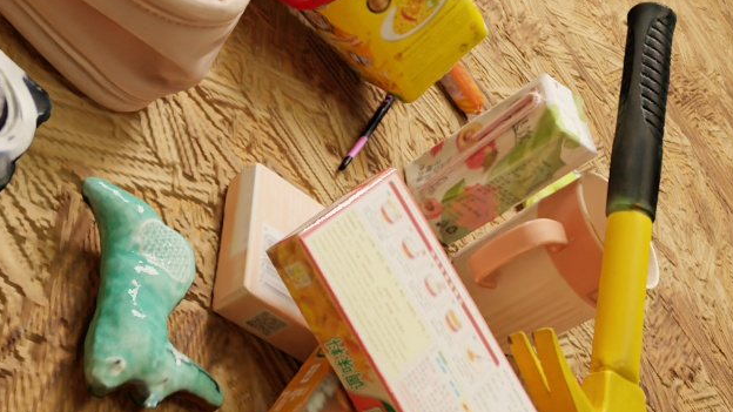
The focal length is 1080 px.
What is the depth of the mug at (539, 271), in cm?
67.7
